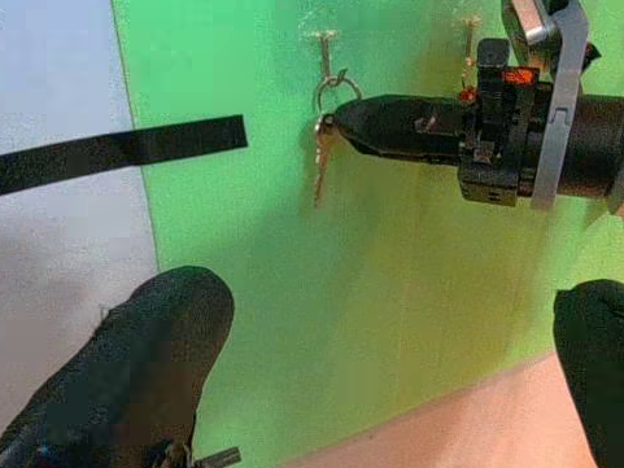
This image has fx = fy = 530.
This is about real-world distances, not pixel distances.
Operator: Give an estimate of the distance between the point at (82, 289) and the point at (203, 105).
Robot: Roughly 11.0 cm.
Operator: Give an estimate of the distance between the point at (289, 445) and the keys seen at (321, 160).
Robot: Roughly 22.0 cm.
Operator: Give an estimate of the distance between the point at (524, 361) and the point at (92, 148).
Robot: Roughly 42.0 cm.
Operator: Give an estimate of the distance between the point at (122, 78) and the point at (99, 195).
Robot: Roughly 5.5 cm.
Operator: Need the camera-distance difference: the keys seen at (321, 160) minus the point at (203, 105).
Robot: It's 4.0 cm deeper.
